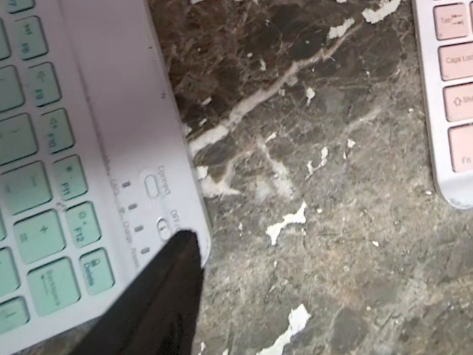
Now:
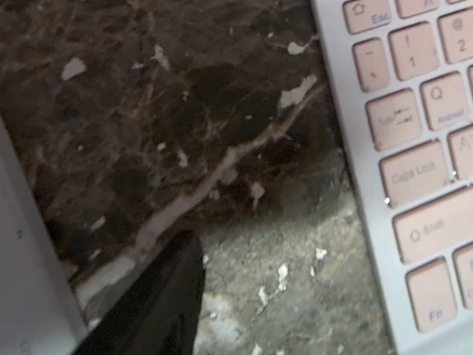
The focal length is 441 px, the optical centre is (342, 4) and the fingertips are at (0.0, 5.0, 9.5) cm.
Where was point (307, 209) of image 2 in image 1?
[343, 111]
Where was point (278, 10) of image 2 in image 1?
out of view
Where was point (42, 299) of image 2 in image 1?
[173, 140]
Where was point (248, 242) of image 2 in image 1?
[301, 129]
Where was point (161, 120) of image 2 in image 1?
[250, 37]
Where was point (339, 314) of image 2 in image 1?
[361, 189]
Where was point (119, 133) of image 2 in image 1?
[224, 43]
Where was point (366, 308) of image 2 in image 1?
[380, 188]
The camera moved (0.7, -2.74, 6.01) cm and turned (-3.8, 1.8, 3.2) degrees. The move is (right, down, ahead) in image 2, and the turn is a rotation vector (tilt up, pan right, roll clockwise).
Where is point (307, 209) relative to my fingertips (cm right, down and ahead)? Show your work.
Match in image 1: (343, 111)
Lens distortion: small
Without the rotation = (343, 111) rotated by (3.8, -1.8, -3.2) degrees = (334, 81)
Parallax in y = 81 - 209 = -128 px
Pixels from centre = 81 - 4 = 77 px
Depth = (focal length · move down - pixels from centre · move ahead) / parallax = (441 · (-2.74) - 77 · 6.01) / (-128) = (-1208.34 - 462.77) / (-128) = -1671.11 / (-128) = 13.1 cm
Right of the camera ≈ -1.0 cm
Down from the camera ≈ 5.7 cm
From the fingertips = (right, down, depth) - fingertips = (-1.0, 5.7, 13.1) - (0.0, 5.0, 9.5) = (-1.0, 0.7, 3.6) cm
Is that point where the fingertips would close? no
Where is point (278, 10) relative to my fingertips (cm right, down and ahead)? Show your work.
Match in image 1: out of view, so can't triangulate
Depth by eye ≈ 13.0 cm
Right of the camera = (x - centre x) · depth / focal length = (278 - 342) · 13.0 / 441 = -1.9 cm
Down from the camera = (y - centre y) · depth / focal length = (10 - 4) · 13.0 / 441 = 0.2 cm
From the fingertips = (right, down, depth) - fingertips = (-1.9, 0.2, 13.0) - (0.0, 5.0, 9.5) = (-1.9, -4.8, 3.5) cm
Is that point where the fingertips would close? no
